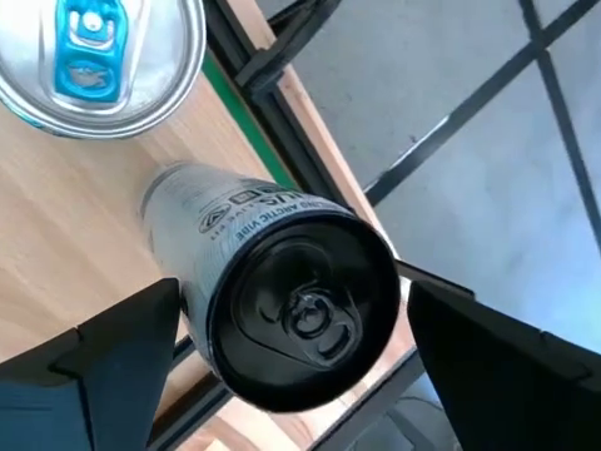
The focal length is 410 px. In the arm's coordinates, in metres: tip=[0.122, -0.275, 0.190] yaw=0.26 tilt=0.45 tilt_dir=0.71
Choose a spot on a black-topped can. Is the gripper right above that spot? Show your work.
Black-topped can: pixel (282, 263)
Where the gripper would land: (296, 296)
Error right in the image ≈ -0.008 m
Error up in the image ≈ 0.012 m
Image right, in the arm's axes = (cos(yaw), sin(yaw)) = (cos(0.26), sin(0.26)) = (0.966, 0.257)
Image up, in the arm's axes = (-sin(yaw), cos(yaw)) = (-0.257, 0.966)
Move = error right × image right + error up × image up = -0.008 × (0.966, 0.257) + 0.012 × (-0.257, 0.966) = (-0.011, 0.010) m
Goal = tip + move = (0.122, -0.275) + (-0.011, 0.010) = (0.111, -0.265) m
Length of the move = √((-0.011)² + 0.010²) = 0.015 m
Lined up (within 0.02 m)? 0.015 < 0.02, so yes
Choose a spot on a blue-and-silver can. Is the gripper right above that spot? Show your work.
Blue-and-silver can: pixel (87, 63)
Where the gripper would land: (296, 296)
Error right in the image ≈ -0.047 m
Error up in the image ≈ 0.073 m
Image right, in the arm's axes = (cos(yaw), sin(yaw)) = (cos(0.26), sin(0.26)) = (0.966, 0.257)
Image up, in the arm's axes = (-sin(yaw), cos(yaw)) = (-0.257, 0.966)
Move = error right × image right + error up × image up = -0.047 × (0.966, 0.257) + 0.073 × (-0.257, 0.966) = (-0.064, 0.058) m
Goal = tip + move = (0.122, -0.275) + (-0.064, 0.058) = (0.058, -0.217) m
Length of the move = √((-0.064)² + 0.058²) = 0.086 m
Lined up (within 0.02 m)? 0.086 ≥ 0.02, so no
